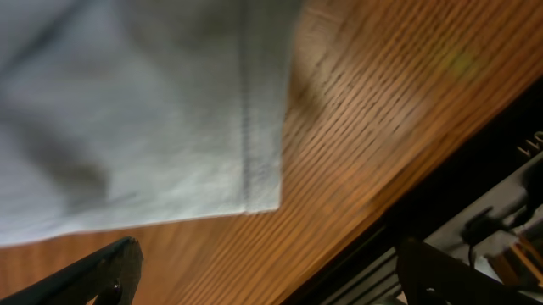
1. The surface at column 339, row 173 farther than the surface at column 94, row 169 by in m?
about 0.034 m
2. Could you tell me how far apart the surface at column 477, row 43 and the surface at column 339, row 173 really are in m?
about 0.078 m
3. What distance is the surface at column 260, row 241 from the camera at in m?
about 0.161 m
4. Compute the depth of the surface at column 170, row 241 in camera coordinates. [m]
about 0.143 m
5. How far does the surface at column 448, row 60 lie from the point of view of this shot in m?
about 0.111 m
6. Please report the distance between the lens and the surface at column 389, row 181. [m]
about 0.148 m
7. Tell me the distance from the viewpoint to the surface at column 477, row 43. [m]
about 0.109 m
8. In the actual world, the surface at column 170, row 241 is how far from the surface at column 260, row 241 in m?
about 0.051 m
